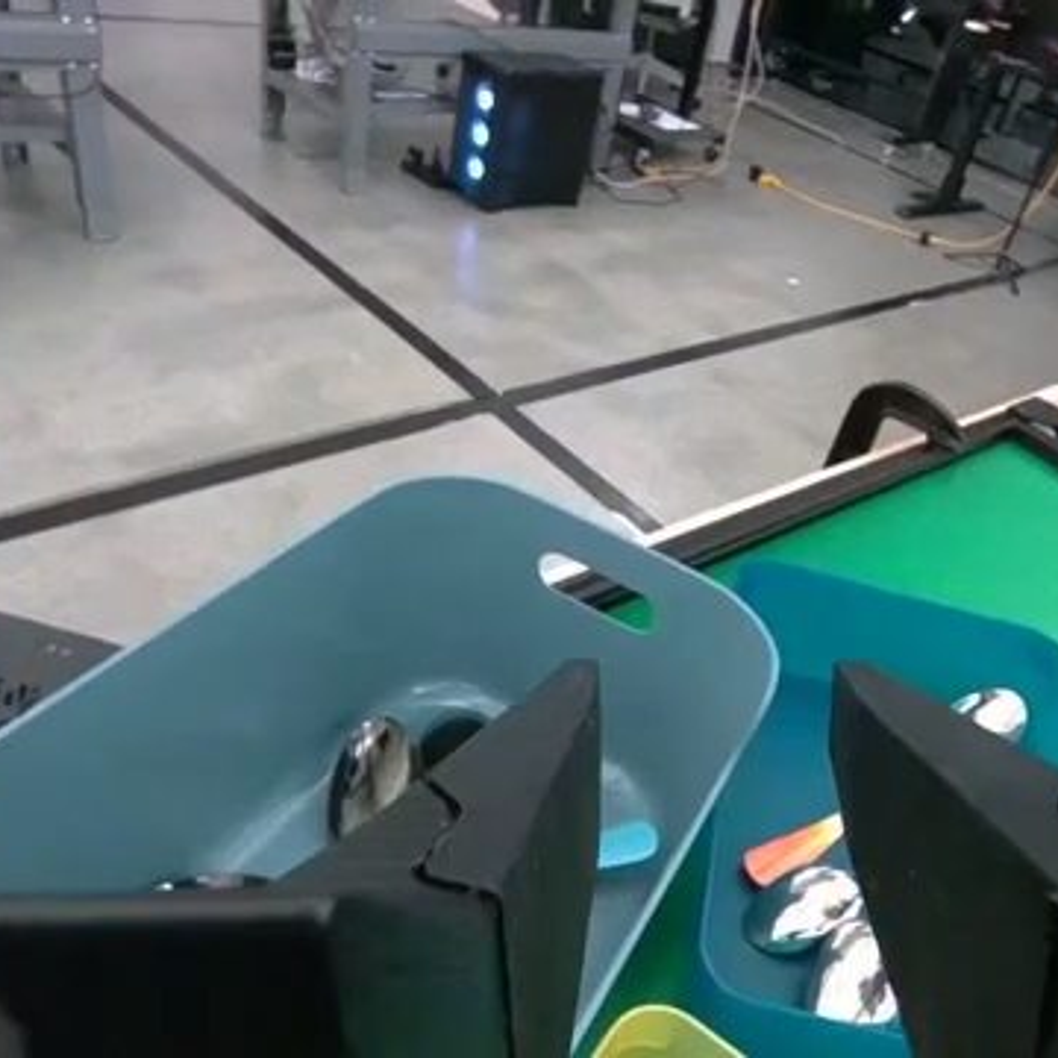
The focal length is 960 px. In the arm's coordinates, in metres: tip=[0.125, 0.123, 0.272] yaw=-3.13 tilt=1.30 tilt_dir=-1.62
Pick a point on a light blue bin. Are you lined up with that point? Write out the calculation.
Light blue bin: at (268, 706)
Going straight down, the gripper lands: below the picture
Offset right in the picture ≈ -0.108 m
Offset up in the picture ≈ 0.187 m
Picture right, in the arm's axes = (cos(yaw), sin(yaw)) = (cos(-3.13), sin(-3.13)) = (-1.000, -0.012)
Picture up, in the arm's axes = (-sin(yaw), cos(yaw)) = (0.012, -1.000)
Move = offset right × picture right + offset up × picture up = -0.108 × (-1.000, -0.012) + 0.187 × (0.012, -1.000) = (0.110, -0.186) m
Target = tip + move = (0.125, 0.123) + (0.110, -0.186) = (0.235, -0.063) m
Length of the move = √(0.110² + (-0.186)²) = 0.216 m
Lined up (within 0.02 m)? 0.216 ≥ 0.02, so no
